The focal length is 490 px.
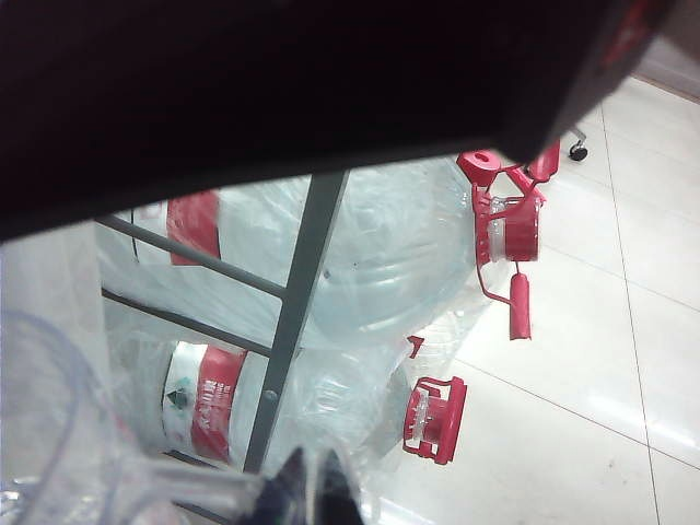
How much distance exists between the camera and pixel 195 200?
0.419m

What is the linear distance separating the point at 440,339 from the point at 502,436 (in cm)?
23.9

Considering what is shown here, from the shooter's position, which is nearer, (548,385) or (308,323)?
(308,323)

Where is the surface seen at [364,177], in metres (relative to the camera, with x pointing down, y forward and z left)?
(-0.068, 0.391, -0.004)

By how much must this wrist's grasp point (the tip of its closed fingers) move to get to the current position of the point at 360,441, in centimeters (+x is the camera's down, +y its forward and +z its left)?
(16.4, 47.0, -1.1)

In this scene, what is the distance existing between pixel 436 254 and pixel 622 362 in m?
0.878

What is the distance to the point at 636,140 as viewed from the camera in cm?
197.1

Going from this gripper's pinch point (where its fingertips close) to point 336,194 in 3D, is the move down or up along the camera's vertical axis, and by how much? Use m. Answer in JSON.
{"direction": "up", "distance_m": 0.079}

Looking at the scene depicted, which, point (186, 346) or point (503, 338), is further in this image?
point (503, 338)

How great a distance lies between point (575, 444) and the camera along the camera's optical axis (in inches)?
35.94

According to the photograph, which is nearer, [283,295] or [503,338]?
[283,295]

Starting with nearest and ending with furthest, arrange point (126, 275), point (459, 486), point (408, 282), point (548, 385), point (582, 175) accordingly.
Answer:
point (408, 282)
point (126, 275)
point (459, 486)
point (548, 385)
point (582, 175)

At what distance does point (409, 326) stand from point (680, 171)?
189.0cm

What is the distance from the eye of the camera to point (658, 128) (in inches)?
83.56

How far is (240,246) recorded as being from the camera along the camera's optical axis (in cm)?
40.0

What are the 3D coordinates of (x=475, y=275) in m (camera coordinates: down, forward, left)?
(0.010, 0.443, -0.104)

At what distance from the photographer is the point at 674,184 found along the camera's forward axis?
5.827ft

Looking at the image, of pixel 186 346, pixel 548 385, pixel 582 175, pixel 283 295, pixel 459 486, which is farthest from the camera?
pixel 582 175

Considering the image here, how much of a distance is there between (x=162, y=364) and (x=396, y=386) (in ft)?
0.932

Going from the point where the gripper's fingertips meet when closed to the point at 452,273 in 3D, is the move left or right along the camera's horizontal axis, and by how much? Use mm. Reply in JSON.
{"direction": "right", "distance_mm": 89}

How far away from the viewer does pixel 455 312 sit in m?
0.802

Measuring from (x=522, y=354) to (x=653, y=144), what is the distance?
1423 mm

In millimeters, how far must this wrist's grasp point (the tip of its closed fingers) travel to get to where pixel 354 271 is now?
298

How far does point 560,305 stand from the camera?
3.845ft

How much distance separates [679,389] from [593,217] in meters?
0.583

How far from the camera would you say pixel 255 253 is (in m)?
0.393

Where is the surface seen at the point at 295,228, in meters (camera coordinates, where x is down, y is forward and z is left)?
(-0.028, 0.382, 0.049)
